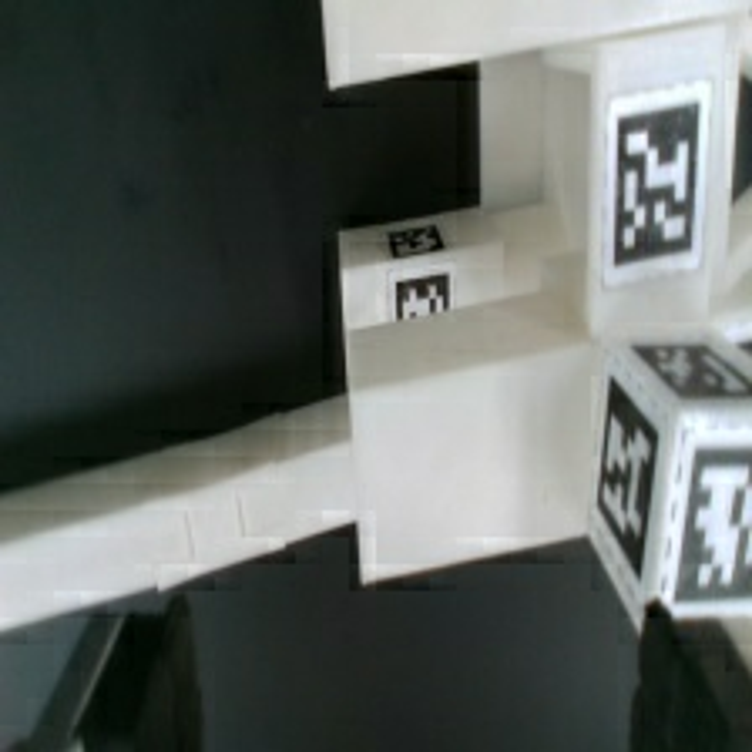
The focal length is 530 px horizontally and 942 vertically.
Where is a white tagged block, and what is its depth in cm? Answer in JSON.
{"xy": [448, 263], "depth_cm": 20.5}
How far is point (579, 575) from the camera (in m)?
0.270
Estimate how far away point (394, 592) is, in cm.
25.8
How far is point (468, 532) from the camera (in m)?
0.144
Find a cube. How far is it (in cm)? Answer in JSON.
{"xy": [673, 488], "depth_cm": 11.3}
